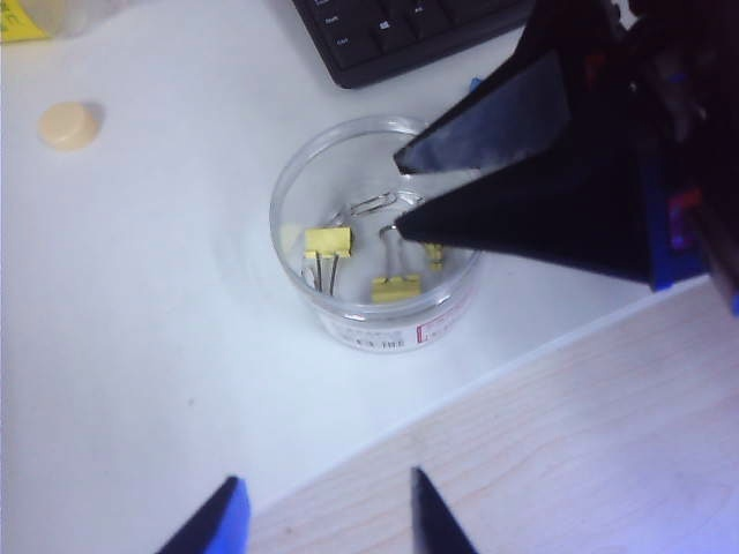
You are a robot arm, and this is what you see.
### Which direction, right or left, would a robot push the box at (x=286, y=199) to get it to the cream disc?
left

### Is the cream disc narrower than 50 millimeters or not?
yes

